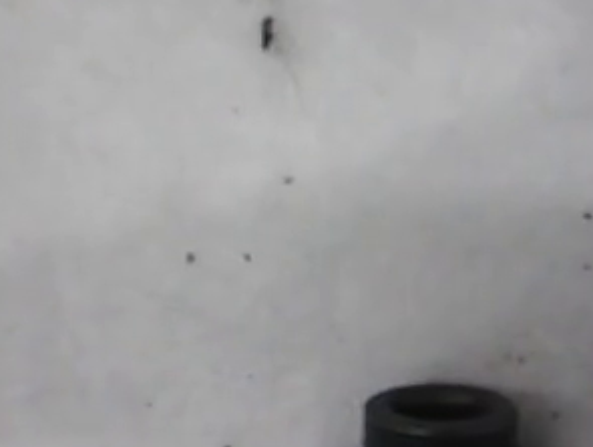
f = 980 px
line length point 67,343 to point 264,141 (centimeters) = 3.4
point 308,89 to point 366,194 dist (centimeters) = 1.4
depth reading for point 67,343 (centimeters) = 12.3
depth at point 264,141 (centimeters) = 11.6
point 115,313 depth (centimeters) = 12.2
point 47,351 z-depth (centimeters) = 12.4
